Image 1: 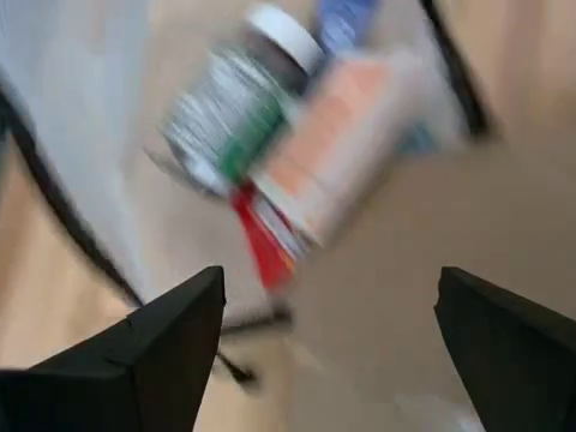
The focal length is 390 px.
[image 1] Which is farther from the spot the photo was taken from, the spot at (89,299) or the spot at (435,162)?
the spot at (89,299)

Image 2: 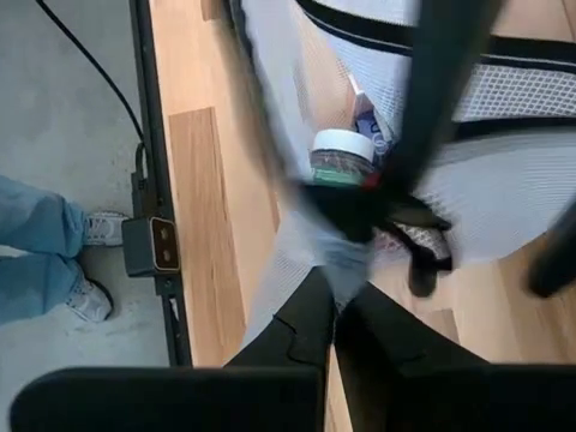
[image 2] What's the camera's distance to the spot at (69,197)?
~130.1 cm

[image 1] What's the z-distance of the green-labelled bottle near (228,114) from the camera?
~24.0 cm

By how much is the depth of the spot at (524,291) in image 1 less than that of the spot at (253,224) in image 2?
14.0 cm

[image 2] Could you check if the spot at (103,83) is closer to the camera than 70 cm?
no

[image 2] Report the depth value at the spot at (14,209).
~96.0 cm

